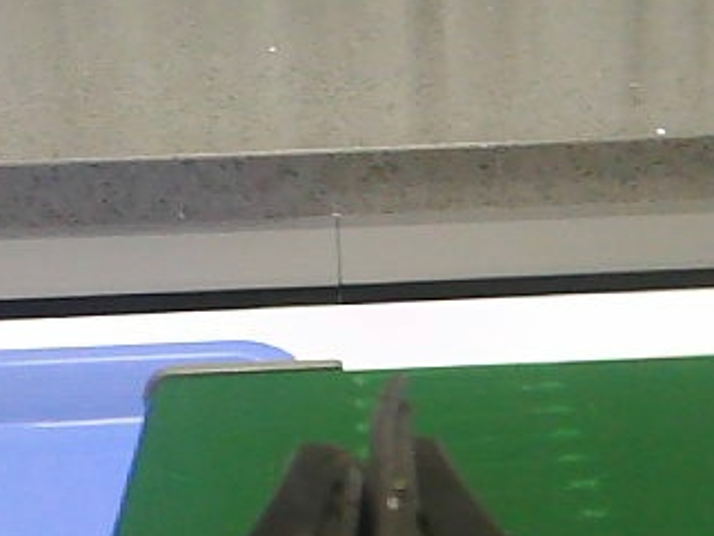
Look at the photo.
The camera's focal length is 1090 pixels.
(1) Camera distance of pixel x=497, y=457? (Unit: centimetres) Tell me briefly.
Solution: Its depth is about 38.8 centimetres.
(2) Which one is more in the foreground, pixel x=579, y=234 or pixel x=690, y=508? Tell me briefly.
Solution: Pretty sure it's pixel x=690, y=508.
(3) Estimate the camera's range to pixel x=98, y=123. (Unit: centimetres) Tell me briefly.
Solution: Maybe 61.7 centimetres.
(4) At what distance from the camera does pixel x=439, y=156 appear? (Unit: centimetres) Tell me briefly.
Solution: Roughly 57.8 centimetres.
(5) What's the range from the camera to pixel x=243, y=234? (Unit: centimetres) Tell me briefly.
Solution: 59.8 centimetres from the camera.
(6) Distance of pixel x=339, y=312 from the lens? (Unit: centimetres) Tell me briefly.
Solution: Close to 60.8 centimetres.
